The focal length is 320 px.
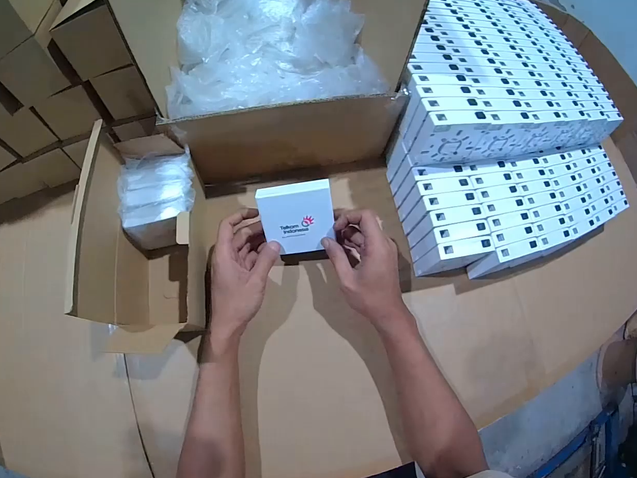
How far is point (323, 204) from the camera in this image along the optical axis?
359 mm

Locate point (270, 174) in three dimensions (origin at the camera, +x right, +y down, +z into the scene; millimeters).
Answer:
(-71, -95, 461)

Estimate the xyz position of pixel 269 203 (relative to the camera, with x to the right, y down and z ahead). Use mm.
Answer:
(-55, -40, 354)

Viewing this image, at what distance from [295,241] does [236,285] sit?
0.092m

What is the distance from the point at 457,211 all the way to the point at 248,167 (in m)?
0.289

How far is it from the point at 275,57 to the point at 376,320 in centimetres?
37.6

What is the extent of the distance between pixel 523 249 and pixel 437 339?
0.570ft

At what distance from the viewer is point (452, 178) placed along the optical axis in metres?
0.394

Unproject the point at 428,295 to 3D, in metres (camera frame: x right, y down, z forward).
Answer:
(0.155, 0.080, 0.426)

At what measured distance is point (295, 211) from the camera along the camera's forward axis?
0.362m

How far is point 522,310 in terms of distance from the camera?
0.420m

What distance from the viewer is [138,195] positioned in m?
0.331

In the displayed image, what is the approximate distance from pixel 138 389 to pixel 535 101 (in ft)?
2.283

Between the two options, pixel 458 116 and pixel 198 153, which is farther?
pixel 198 153

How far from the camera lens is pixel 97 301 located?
27.6cm

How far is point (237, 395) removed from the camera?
332mm

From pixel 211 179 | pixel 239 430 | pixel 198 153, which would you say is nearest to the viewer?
pixel 239 430

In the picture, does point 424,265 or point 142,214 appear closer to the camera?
point 142,214

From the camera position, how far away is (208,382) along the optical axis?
0.307m

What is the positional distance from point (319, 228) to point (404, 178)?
0.144m

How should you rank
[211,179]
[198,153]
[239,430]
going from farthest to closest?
[211,179], [198,153], [239,430]

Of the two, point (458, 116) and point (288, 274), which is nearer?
point (458, 116)

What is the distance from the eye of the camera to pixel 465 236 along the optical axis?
1.200ft
